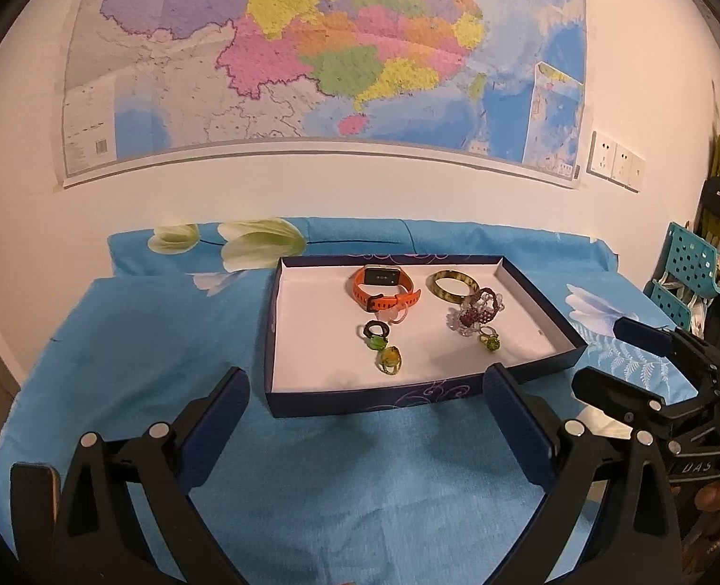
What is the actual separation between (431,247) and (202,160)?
0.348 meters

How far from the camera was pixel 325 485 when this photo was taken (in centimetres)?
15.3

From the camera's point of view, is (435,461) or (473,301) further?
(473,301)

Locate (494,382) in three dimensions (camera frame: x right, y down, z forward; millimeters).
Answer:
(51, 35, 99)

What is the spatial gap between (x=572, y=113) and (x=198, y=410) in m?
0.608

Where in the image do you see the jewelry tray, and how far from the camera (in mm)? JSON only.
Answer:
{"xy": [363, 401], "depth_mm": 192}

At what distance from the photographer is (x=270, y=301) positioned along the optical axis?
10.02 inches

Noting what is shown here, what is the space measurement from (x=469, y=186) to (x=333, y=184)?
8.04 inches

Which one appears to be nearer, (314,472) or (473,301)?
(314,472)

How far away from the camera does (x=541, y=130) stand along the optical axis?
13.92 inches

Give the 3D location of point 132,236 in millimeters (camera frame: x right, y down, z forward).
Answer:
(-348, -83, 340)

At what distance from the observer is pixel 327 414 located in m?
0.196

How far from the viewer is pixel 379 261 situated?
34.4 centimetres

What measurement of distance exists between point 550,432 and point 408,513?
0.124 meters

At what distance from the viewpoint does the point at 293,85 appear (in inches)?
11.42

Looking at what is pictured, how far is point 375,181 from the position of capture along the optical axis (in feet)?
1.246

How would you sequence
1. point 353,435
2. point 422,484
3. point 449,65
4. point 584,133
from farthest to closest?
point 584,133, point 449,65, point 353,435, point 422,484

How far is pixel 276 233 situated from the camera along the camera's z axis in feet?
1.237
